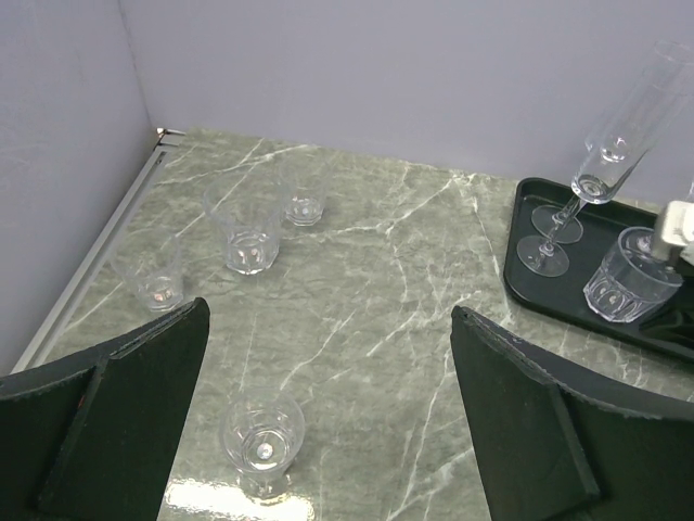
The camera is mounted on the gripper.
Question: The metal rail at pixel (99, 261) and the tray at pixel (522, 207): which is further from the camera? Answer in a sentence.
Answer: Between the metal rail at pixel (99, 261) and the tray at pixel (522, 207), the more distant from the lens is the tray.

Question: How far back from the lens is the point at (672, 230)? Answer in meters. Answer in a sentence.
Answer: The range from the camera to the point at (672, 230) is 0.305 m.

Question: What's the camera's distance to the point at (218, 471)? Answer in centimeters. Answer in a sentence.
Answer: The camera sees the point at (218, 471) at a depth of 36.1 cm.

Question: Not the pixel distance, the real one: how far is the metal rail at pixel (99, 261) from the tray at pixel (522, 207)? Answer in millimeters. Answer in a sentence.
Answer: The Euclidean distance from the metal rail at pixel (99, 261) to the tray at pixel (522, 207) measures 565 mm.

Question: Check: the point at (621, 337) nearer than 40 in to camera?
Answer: yes

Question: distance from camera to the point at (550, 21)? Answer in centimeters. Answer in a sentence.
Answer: From the lens, the point at (550, 21) is about 48.9 cm away.

